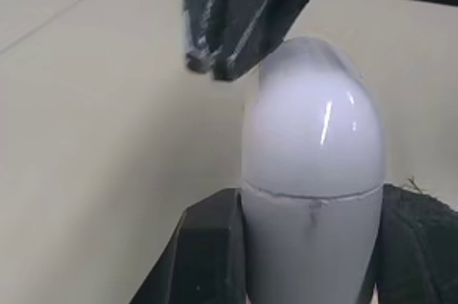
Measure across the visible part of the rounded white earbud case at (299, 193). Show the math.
Real size: about 1.8 cm
Endpoints: (242, 193), (381, 193)
Apparent size = 381 - 242 = 139 px
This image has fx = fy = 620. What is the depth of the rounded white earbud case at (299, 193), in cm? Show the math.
Depth = focal length * real size / apparent size = 620 * 1.8 / 139 = 8.0 cm
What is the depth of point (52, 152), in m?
0.309
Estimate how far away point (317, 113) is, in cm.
8.0
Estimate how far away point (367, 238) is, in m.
0.080
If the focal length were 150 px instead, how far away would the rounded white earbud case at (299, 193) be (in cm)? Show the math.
Depth = focal length * real size / apparent size = 150 * 1.8 / 139 = 1.9 cm
